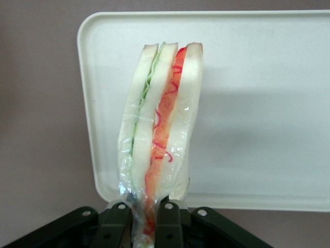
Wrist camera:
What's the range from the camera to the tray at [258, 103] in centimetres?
approx. 26.2 centimeters
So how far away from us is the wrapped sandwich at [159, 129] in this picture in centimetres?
approx. 13.3 centimeters
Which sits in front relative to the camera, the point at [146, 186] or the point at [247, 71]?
the point at [146, 186]
